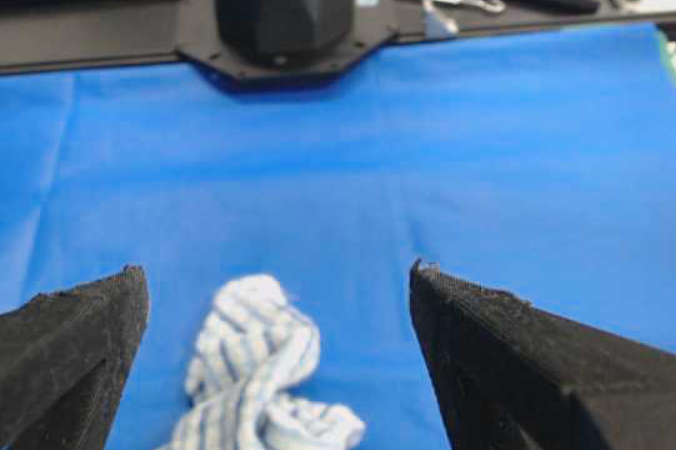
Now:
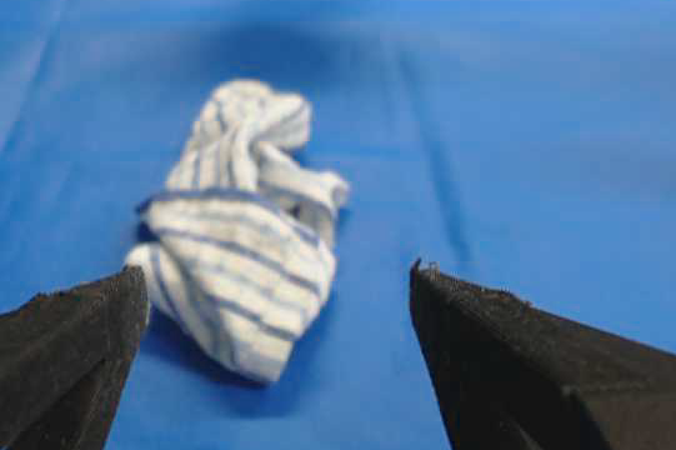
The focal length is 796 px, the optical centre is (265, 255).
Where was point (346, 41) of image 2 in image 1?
[354, 205]
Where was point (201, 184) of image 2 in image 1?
out of view
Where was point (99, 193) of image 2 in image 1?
hidden
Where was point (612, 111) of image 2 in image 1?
[645, 297]
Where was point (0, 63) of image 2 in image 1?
out of view
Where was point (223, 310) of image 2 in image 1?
out of view
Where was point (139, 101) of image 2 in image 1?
hidden
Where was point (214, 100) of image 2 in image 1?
[216, 310]
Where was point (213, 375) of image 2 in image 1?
out of view
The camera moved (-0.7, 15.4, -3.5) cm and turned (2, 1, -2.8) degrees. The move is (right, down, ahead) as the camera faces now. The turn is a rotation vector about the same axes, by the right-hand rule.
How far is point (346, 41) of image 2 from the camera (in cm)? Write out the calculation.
Match in image 1: (354, 205)
Lens distortion: small
Without the rotation = (354, 205) rotated by (-2, -1, 2.8) degrees = (341, 237)
Parallax in y = 237 - 41 = 196 px
Pixels from centre = 237 - 255 = -18 px
Depth = (focal length · move down - pixels from centre · move ahead) / parallax = (796 · 15.4 - (-18) · (-3.5)) / 196 = (12258.4 - 63) / 196 = 12195.4 / 196 = 62.2 cm
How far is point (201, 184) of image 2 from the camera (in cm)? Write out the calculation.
Match in image 1: out of view, so can't triangulate
Depth ≈ 42.4 cm
